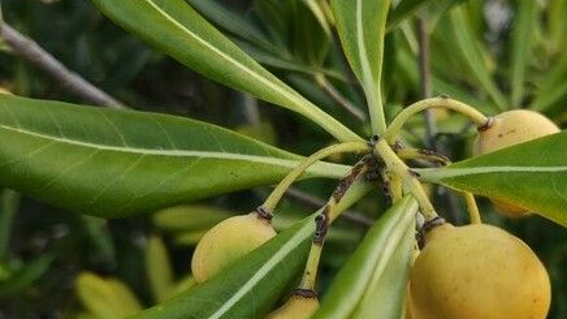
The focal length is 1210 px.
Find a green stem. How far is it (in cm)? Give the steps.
Pixel: (329, 218)
Opposite edges: (299, 289), (360, 163)
Apparent size = sqrt((360 - 299)**2 + (289 - 163)**2) = 140 px
Actual size ~ 1.7 cm
Depth = focal length * actual size / apparent size = 1210 * 1.7 / 140 = 14.7 cm
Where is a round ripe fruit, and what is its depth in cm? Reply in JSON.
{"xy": [477, 293], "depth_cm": 13.3}
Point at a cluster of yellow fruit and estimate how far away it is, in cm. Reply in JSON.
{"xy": [442, 306], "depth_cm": 13.3}
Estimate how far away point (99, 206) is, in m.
0.155
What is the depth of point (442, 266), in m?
0.135
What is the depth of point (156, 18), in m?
0.162
